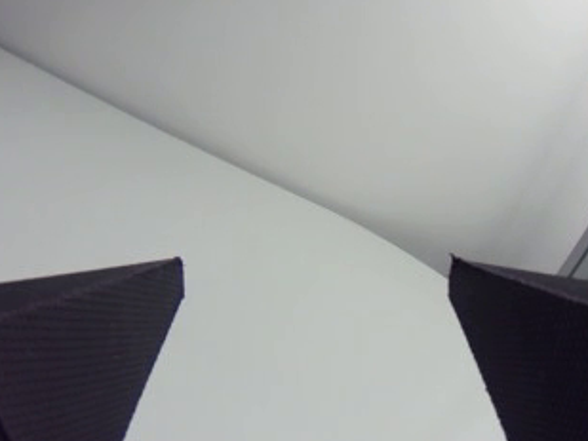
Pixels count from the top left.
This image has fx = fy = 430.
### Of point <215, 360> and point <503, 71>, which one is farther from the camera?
point <503, 71>

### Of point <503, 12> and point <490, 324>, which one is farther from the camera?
point <503, 12>

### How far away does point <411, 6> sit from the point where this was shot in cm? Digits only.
67.3

